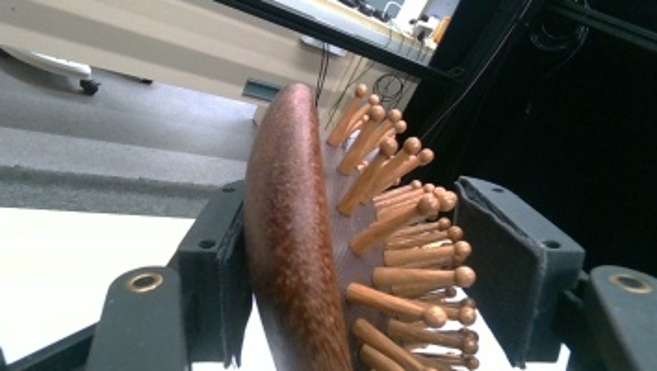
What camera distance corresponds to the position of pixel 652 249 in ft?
3.35

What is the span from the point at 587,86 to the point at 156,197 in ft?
4.45

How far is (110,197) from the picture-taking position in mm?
1185

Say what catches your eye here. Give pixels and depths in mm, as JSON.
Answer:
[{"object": "hairbrush", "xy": [294, 242], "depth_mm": 69}]

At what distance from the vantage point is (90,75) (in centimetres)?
158.0

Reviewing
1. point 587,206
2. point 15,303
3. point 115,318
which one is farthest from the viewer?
point 587,206

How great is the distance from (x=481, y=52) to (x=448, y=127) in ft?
0.81

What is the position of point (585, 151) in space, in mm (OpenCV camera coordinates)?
(744, -100, 1180)

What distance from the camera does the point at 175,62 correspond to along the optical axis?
122.0 centimetres

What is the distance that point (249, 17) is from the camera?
1.21 metres

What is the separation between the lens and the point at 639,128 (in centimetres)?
106.8

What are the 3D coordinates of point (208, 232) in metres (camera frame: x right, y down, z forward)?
(-0.025, 0.010, 0.084)

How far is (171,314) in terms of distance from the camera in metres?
0.06

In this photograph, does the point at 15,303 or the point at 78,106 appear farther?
the point at 78,106

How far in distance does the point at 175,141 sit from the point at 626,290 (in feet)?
5.46

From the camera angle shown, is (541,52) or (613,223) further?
(541,52)

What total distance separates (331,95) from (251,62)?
340 millimetres

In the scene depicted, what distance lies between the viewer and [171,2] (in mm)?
1101
